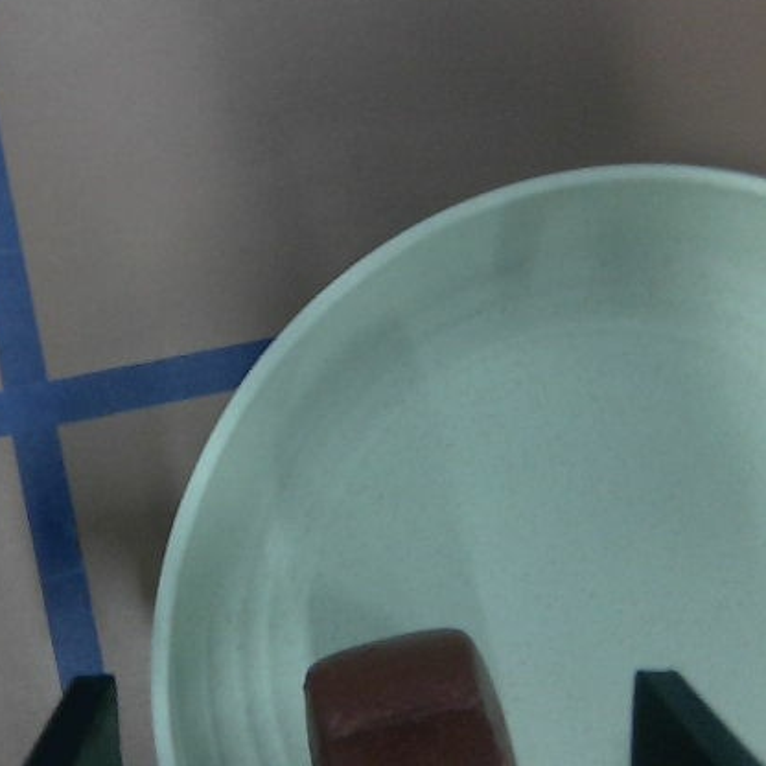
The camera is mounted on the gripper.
How much more must the gripper move forward for its fingers to be level with the plate @ (575, 429) in centimeters? The plate @ (575, 429): 3.3cm.
To line the hand up with the plate @ (575, 429), how far left or right, and how far up or down in centimeters? 4.8cm right and 4.5cm up to line up with the plate @ (575, 429).
